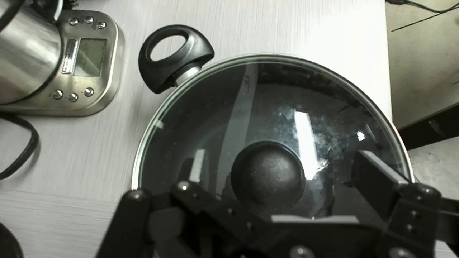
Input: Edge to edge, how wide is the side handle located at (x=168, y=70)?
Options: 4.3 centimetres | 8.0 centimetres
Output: 8.0 centimetres
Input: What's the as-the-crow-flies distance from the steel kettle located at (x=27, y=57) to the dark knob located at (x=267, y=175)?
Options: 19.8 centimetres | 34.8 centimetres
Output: 34.8 centimetres
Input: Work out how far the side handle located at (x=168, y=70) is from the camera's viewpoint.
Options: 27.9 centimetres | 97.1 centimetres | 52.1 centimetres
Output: 27.9 centimetres
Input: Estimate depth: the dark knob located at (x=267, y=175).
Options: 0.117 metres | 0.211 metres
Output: 0.211 metres
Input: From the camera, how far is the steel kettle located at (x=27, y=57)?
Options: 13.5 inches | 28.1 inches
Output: 13.5 inches
